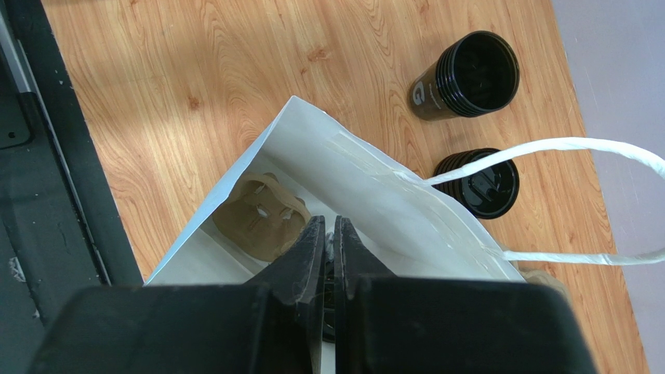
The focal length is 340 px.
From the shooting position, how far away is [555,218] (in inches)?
21.41

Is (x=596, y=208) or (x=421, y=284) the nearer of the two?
(x=421, y=284)

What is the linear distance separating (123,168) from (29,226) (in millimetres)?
108

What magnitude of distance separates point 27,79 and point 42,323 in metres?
0.259

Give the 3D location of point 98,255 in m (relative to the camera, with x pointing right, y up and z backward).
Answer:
(-0.259, -0.079, -0.375)

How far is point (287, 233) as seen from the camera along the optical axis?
0.387 meters

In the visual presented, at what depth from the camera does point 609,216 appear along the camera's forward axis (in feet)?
1.876

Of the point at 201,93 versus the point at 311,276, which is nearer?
the point at 311,276

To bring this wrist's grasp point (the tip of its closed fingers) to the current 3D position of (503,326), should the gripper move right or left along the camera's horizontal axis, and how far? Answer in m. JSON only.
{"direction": "right", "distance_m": 0.017}

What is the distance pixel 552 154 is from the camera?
54.4cm

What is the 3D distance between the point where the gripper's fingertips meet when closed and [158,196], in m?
0.308

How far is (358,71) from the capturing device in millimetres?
456

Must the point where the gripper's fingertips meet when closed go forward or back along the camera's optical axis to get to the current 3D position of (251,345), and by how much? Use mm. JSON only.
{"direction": "back", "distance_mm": 118}

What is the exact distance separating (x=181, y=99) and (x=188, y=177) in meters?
0.093

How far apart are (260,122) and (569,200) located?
20.25 inches

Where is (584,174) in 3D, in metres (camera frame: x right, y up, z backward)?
(0.434, 0.019, -0.562)

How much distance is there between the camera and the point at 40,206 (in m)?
0.352

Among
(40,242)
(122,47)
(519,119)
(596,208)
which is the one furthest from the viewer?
(596,208)

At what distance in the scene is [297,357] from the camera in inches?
2.31

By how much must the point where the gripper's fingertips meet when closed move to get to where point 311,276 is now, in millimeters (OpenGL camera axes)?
(-3, -5, 67)

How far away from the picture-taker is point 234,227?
381 millimetres

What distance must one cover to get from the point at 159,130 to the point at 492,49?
397 millimetres

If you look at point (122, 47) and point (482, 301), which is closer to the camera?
point (482, 301)

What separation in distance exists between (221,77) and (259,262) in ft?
0.755

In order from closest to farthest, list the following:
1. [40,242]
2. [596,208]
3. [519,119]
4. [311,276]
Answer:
[311,276] → [40,242] → [519,119] → [596,208]

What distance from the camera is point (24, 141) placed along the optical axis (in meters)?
0.343

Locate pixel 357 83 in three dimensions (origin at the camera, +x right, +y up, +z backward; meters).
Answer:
(0.040, 0.139, -0.456)
